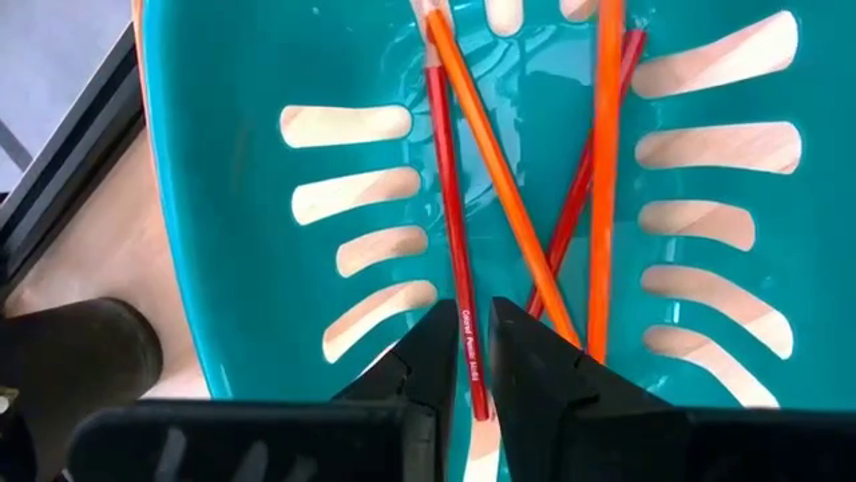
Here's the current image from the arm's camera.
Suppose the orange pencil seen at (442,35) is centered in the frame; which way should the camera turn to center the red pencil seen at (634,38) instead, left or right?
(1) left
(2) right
(2) right
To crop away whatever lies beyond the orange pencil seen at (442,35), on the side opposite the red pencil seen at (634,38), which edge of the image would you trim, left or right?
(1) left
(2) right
(1) left
